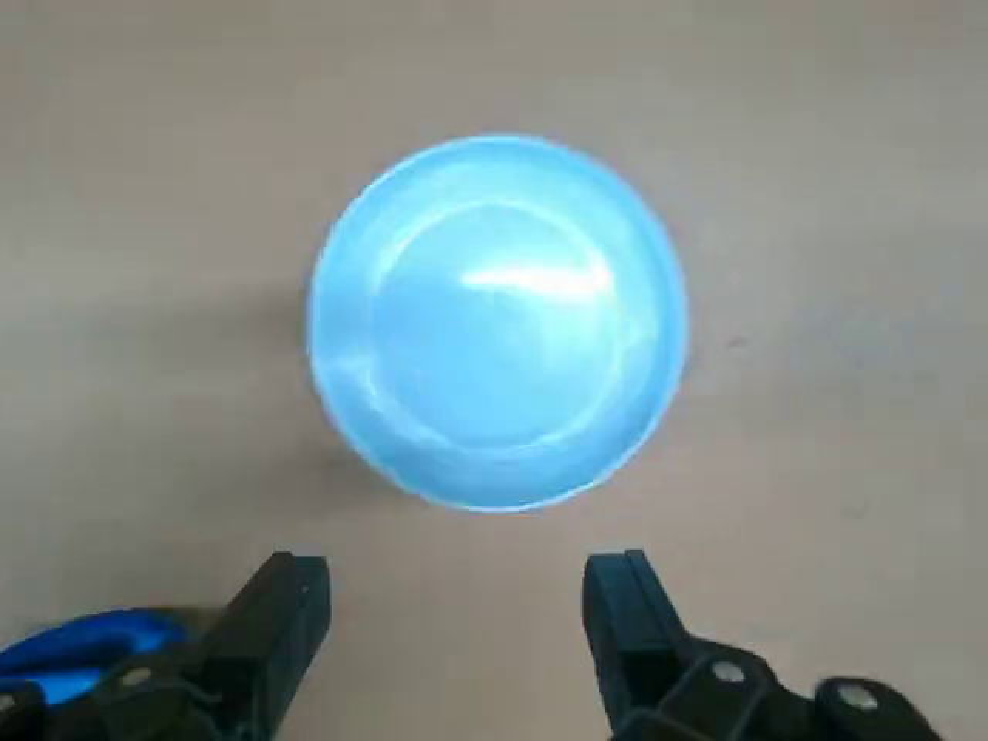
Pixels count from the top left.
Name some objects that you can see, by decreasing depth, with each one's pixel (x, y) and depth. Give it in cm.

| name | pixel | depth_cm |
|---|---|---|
| blue plastic object | [499, 323] | 33.2 |
| blue plastic object | [68, 659] | 31.8 |

